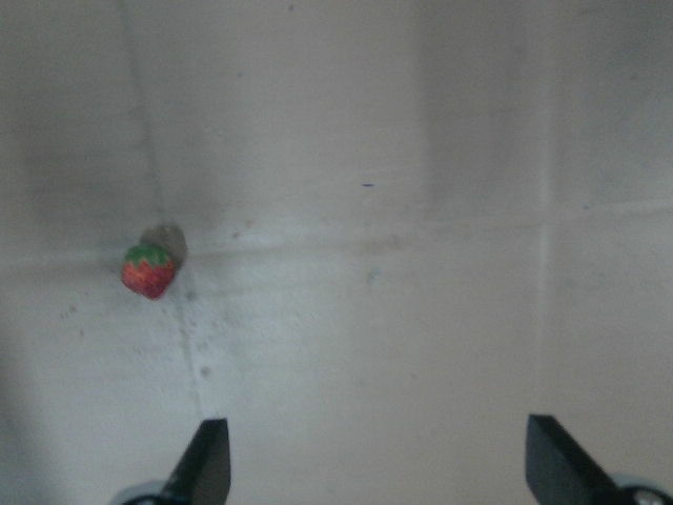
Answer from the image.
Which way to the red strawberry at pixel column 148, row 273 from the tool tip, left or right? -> left
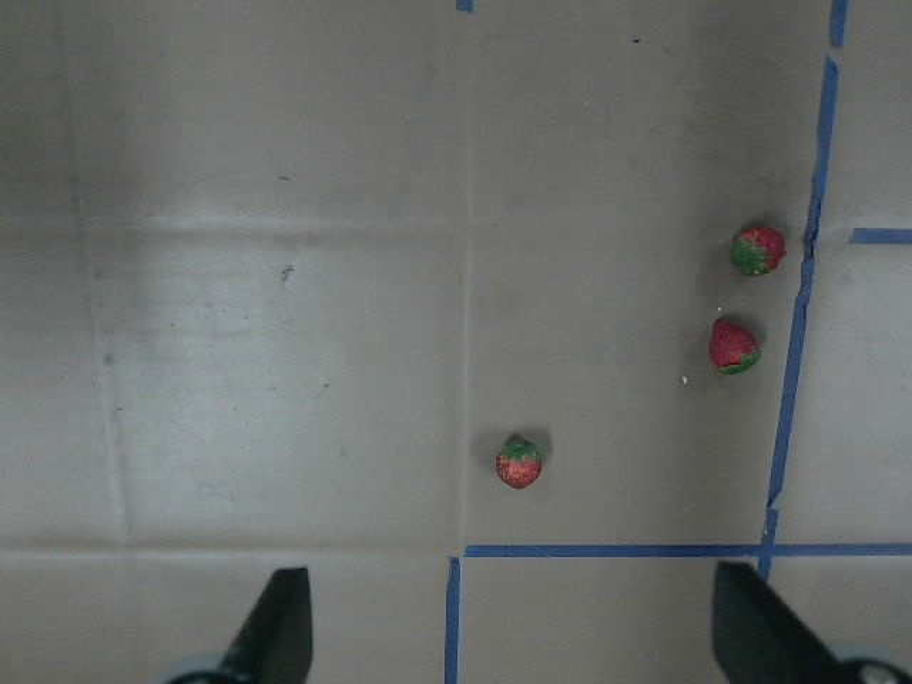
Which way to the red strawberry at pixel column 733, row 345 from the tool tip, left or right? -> right
